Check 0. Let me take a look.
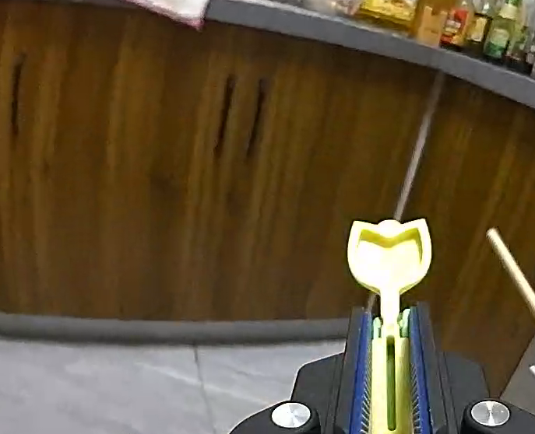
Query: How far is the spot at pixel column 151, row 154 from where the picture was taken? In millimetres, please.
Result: The spot at pixel column 151, row 154 sits 891 mm from the camera.
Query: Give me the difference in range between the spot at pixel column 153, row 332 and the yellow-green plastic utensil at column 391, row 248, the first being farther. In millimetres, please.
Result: Measured from the camera, the spot at pixel column 153, row 332 sits behind the yellow-green plastic utensil at column 391, row 248 by 950 mm.
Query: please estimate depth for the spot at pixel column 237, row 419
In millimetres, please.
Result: In this image, the depth of the spot at pixel column 237, row 419 is roughly 972 mm.
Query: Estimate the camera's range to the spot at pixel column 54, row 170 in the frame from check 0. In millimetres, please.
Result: The camera depth at the spot at pixel column 54, row 170 in the frame from check 0 is 856 mm.
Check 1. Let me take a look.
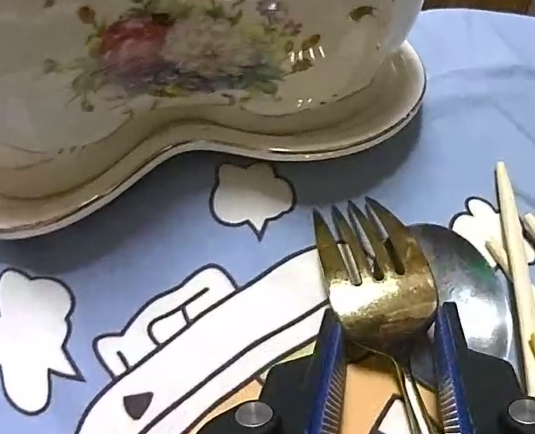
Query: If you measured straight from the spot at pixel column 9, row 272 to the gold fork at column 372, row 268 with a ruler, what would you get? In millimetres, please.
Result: The vector from the spot at pixel column 9, row 272 to the gold fork at column 372, row 268 has a length of 117 mm.
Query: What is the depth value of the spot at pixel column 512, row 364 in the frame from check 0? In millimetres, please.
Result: Looking through the camera, the spot at pixel column 512, row 364 in the frame from check 0 is about 703 mm away.
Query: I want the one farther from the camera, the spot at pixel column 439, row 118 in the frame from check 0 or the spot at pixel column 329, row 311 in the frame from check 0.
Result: Of the pair the spot at pixel column 439, row 118 in the frame from check 0 and the spot at pixel column 329, row 311 in the frame from check 0, the one farther out is the spot at pixel column 329, row 311 in the frame from check 0.
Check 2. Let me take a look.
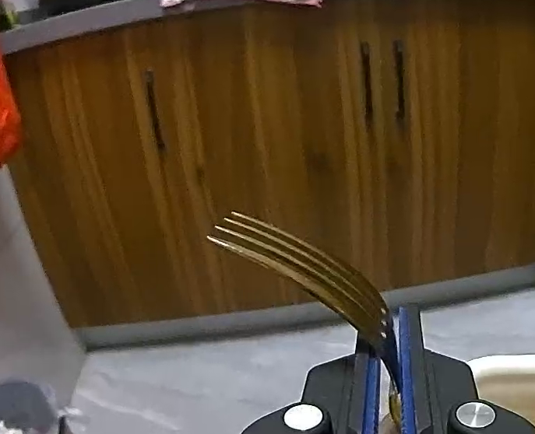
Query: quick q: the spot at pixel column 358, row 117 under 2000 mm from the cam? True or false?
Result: true
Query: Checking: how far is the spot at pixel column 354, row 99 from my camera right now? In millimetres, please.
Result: From where the picture was taken, the spot at pixel column 354, row 99 is about 870 mm away.
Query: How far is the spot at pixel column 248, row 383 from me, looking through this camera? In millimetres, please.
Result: By my estimate, the spot at pixel column 248, row 383 is 1018 mm from the camera.
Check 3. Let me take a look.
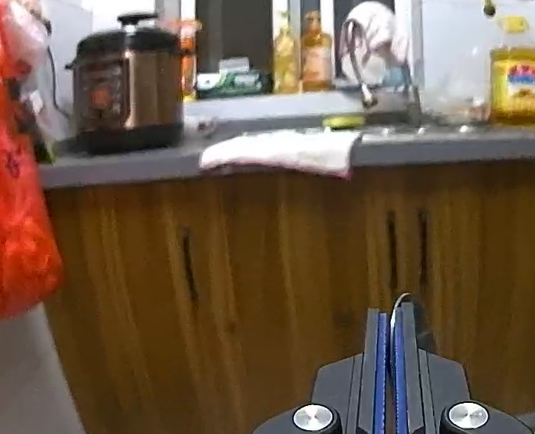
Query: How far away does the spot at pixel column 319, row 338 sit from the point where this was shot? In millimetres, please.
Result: The distance between the lens and the spot at pixel column 319, row 338 is 972 mm.
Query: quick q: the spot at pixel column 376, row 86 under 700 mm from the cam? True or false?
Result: false
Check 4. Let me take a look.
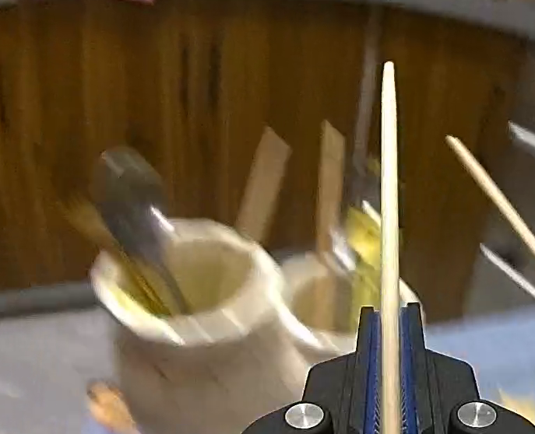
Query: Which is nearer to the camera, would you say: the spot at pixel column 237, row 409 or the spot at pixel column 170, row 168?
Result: Comparing how far the spot at pixel column 237, row 409 and the spot at pixel column 170, row 168 are from the camera, the nearer is the spot at pixel column 237, row 409.
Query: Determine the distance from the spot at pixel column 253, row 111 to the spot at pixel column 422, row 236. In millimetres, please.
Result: The distance separating the spot at pixel column 253, row 111 and the spot at pixel column 422, row 236 is roughly 461 mm.
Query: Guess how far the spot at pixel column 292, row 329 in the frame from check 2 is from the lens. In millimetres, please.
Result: The picture puts the spot at pixel column 292, row 329 in the frame from check 2 at a depth of 1143 mm.
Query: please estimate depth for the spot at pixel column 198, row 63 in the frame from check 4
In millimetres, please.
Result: The estimated depth of the spot at pixel column 198, row 63 in the frame from check 4 from the camera is 971 mm.
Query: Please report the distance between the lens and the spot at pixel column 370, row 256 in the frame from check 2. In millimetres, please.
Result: Seen from the camera, the spot at pixel column 370, row 256 in the frame from check 2 lies at a depth of 1029 mm.
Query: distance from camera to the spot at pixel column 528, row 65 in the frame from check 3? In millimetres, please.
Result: The z-distance from the camera to the spot at pixel column 528, row 65 in the frame from check 3 is 1153 mm.
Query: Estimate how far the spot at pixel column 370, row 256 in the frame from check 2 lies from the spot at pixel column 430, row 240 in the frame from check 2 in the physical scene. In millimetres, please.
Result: The straight-line distance between the spot at pixel column 430, row 240 in the frame from check 2 and the spot at pixel column 370, row 256 in the frame from check 2 is 140 mm.
